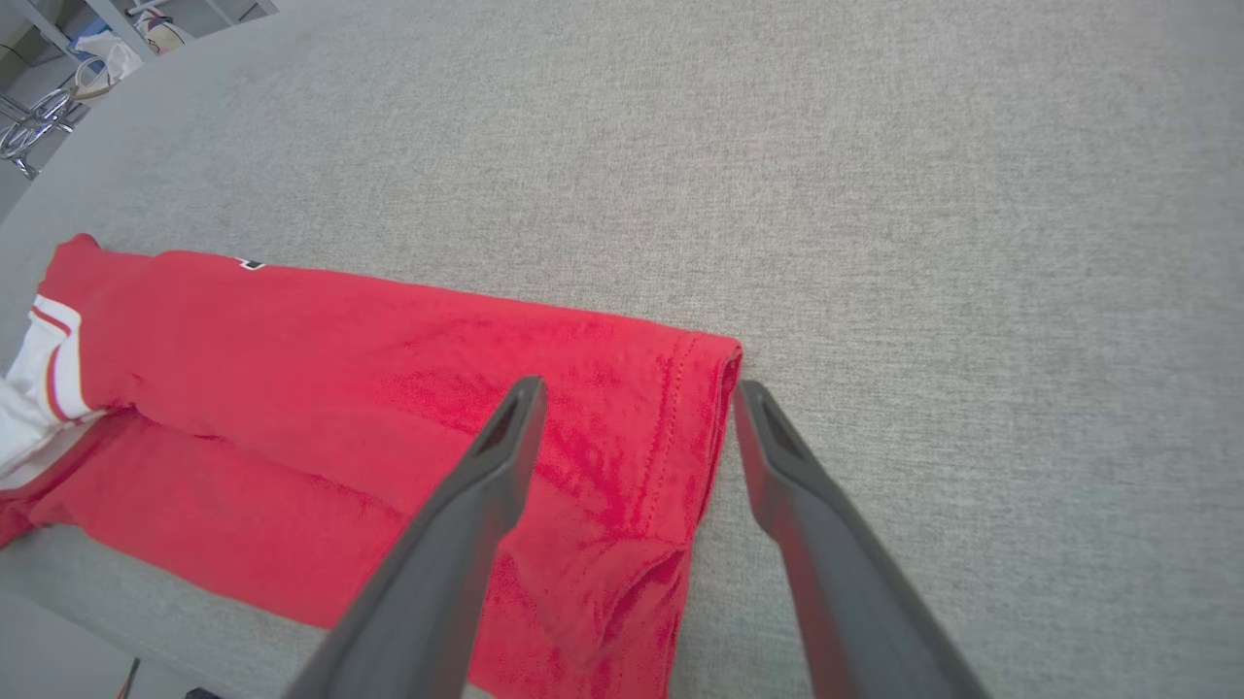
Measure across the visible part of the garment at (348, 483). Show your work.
Real span ≈ 13.6 cm
Edge pixels: (320, 624), (389, 281)
Apparent span = √((389 - 320)² + (624 - 281)²) = 350 px
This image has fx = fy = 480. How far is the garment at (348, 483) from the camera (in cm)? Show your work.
Depth = focal length · real span / apparent span = 480 · 13.6 / 350 = 18.7 cm
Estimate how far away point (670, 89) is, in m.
0.220
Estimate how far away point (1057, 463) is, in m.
0.132
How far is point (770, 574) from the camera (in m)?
0.143
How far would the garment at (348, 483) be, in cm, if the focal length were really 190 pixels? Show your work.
Depth = focal length · real span / apparent span = 190 · 13.6 / 350 = 7.4 cm
